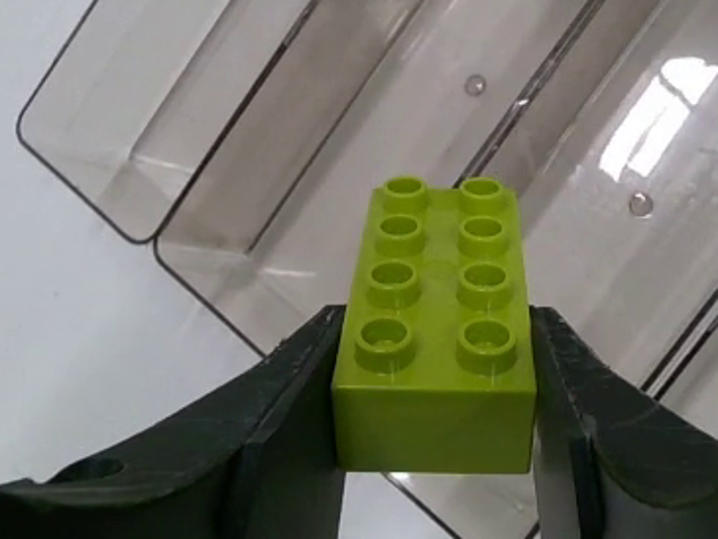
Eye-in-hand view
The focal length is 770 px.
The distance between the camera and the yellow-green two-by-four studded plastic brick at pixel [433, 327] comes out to 126 mm.
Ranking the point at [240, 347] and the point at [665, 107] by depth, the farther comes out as the point at [240, 347].
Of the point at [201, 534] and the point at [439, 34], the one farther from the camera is the point at [439, 34].
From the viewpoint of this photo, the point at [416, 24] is 300 mm away.
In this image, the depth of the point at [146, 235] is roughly 284 mm.
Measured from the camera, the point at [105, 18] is 296 mm away.
